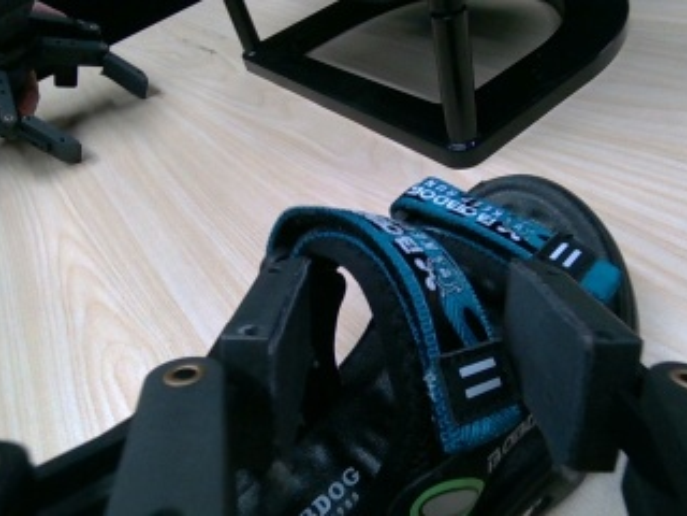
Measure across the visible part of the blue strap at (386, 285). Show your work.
True span: about 6.1 cm
Edges: (318, 209), (513, 426)
Span in pixels = sqrt((513 - 318)^2 + (426 - 209)^2) = 292 px
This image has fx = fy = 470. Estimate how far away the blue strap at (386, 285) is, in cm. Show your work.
Distance = focal length * true span / span in pixels = 470 * 6.1 / 292 = 9.8 cm
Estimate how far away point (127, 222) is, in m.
0.295
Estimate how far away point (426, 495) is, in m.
0.089
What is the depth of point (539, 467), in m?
0.100
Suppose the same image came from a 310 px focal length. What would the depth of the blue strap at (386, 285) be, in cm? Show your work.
Distance = focal length * true span / span in pixels = 310 * 6.1 / 292 = 6.5 cm
